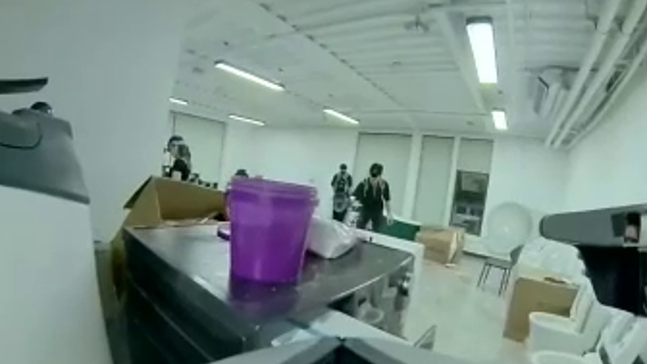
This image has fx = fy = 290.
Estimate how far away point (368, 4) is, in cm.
233.9
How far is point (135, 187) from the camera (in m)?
1.433
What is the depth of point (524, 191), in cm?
419.8
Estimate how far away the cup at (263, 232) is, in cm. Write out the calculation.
Real size ≈ 13.2 cm
Edge pixels: (230, 232), (307, 232)
Size in the image = 307 - 230 = 77 px
Distance = focal length · real size / size in the image = 290 · 13.2 / 77 = 49.7 cm
